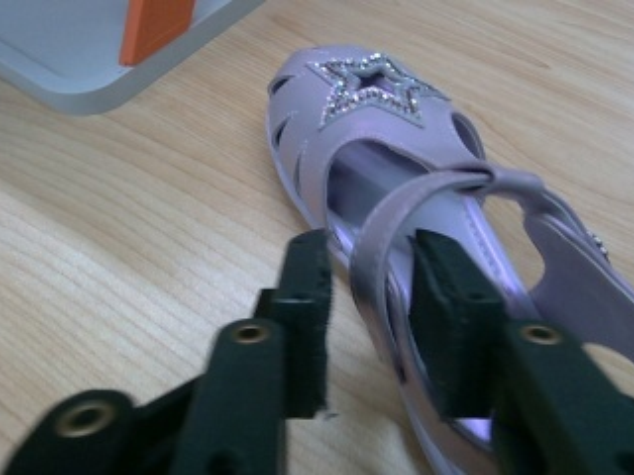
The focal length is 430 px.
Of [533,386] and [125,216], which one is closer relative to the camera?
[533,386]

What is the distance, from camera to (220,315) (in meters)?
0.149

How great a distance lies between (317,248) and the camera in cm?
9.3

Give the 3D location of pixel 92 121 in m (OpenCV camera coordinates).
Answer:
(-0.098, -0.051, 0.191)

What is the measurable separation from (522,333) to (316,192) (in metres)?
0.078

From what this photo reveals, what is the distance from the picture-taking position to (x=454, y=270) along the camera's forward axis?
0.262 feet

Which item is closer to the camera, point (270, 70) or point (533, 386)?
point (533, 386)

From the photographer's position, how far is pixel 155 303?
0.150 m

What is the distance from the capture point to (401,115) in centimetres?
12.0

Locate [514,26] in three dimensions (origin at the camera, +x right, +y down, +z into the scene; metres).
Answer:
(0.114, -0.122, 0.243)

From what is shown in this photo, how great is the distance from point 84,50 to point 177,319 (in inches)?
5.44

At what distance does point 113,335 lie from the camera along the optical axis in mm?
144

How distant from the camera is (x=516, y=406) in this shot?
0.205 ft

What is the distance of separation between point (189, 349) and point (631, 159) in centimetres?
21.0

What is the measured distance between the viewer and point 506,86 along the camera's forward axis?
0.710 feet

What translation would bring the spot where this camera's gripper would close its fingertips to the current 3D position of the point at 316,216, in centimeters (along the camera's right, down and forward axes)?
(-1.4, -1.3, 2.5)

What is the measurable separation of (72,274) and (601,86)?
26.3cm

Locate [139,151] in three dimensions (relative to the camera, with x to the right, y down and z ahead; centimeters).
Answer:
(-7.4, -3.6, 18.4)

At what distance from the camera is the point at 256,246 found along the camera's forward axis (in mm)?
163

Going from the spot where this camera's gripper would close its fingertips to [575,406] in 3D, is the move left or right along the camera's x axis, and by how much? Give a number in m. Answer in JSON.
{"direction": "right", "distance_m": 0.018}

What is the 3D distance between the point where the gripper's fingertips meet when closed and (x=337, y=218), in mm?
28

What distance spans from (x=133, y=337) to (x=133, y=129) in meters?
0.094

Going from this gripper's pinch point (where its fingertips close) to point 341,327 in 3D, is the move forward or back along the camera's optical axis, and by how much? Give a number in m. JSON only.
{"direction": "forward", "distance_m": 0.036}

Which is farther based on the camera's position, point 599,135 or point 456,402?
point 599,135

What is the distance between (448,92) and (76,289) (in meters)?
0.185

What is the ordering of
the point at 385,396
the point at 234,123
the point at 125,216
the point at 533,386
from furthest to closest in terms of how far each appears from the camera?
the point at 234,123 → the point at 125,216 → the point at 385,396 → the point at 533,386

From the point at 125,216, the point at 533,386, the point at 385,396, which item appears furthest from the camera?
the point at 125,216
